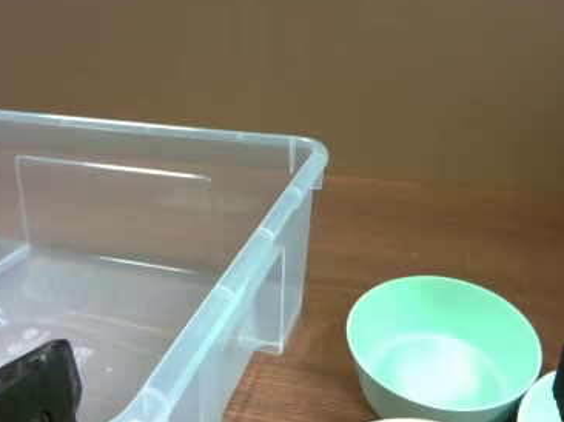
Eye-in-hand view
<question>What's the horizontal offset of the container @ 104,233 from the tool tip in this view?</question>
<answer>left by 20.5 cm</answer>
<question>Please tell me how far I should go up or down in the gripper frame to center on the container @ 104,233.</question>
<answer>down by 15.6 cm</answer>
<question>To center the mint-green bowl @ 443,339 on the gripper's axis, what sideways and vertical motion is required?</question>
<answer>right by 8.1 cm, then down by 18.3 cm</answer>
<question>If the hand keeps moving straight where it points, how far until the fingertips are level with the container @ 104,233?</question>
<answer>31.6 cm</answer>
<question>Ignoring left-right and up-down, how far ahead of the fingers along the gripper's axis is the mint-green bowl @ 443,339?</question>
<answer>21.2 cm</answer>
